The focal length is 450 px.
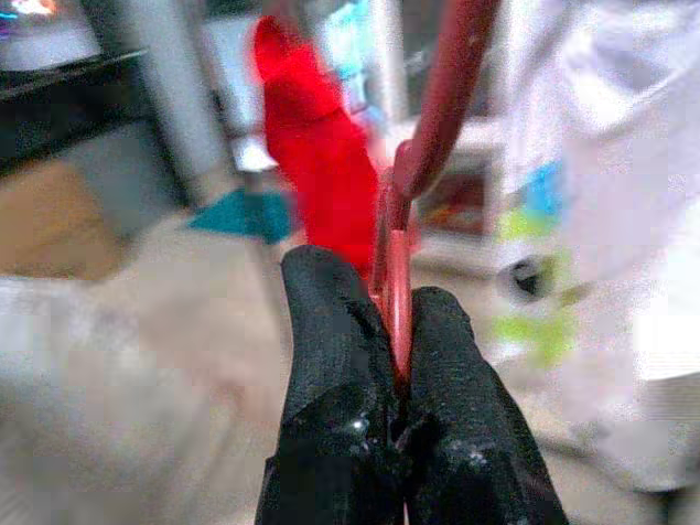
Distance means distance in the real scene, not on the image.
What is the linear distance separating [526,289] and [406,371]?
61.5cm

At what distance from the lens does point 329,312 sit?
0.072 m

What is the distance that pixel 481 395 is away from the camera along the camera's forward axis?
0.063m

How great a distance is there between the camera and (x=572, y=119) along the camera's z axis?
445 millimetres

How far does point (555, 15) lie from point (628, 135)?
0.143 m

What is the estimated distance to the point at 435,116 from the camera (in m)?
0.066

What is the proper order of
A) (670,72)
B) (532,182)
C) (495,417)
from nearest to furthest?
(495,417) < (670,72) < (532,182)

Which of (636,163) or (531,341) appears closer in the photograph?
(636,163)

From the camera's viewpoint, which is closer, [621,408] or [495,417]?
[495,417]

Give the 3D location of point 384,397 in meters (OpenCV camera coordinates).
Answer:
(0.005, 0.019, 0.061)

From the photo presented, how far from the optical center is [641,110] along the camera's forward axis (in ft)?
1.248

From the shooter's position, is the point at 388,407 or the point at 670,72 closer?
the point at 388,407

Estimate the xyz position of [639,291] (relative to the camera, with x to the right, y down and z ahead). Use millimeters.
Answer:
(288, 29, 439)

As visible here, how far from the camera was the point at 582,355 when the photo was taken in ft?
1.919

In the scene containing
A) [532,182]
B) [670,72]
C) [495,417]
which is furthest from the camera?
[532,182]

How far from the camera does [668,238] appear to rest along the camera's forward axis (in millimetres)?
380

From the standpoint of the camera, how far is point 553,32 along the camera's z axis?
17.36 inches

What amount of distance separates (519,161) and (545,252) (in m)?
0.121

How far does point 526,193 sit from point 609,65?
182 mm

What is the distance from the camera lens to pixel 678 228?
0.368 m

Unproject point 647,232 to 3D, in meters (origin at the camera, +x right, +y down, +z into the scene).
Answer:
(0.275, -0.028, 0.407)

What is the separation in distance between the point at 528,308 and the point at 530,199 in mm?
175

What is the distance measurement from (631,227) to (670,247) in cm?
5.5
